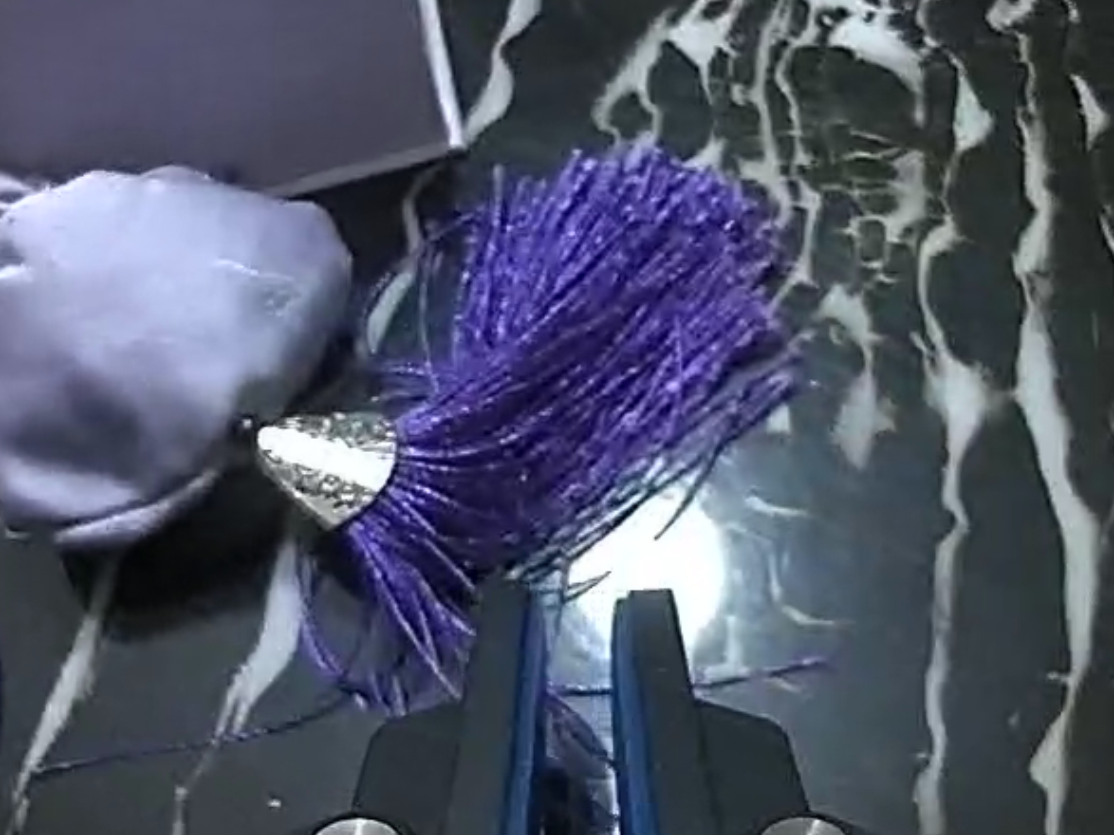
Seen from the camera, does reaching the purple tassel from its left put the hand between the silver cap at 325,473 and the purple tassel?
yes

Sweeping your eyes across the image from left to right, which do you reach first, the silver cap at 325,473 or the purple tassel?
the silver cap

